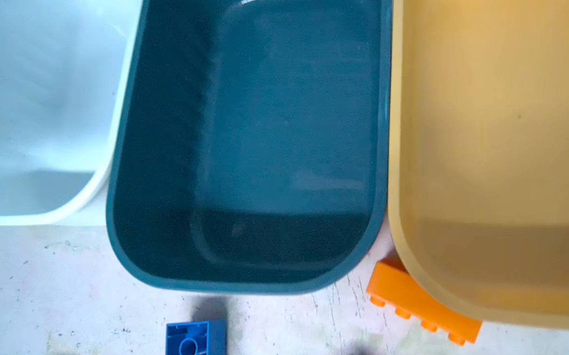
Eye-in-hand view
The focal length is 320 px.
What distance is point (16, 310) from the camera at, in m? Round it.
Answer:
0.30
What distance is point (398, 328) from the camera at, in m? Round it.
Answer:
0.19
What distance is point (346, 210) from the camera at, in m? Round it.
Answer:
0.22
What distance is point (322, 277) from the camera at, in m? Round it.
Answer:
0.15
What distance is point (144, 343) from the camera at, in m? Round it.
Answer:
0.25
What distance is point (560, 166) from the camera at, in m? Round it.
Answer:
0.18
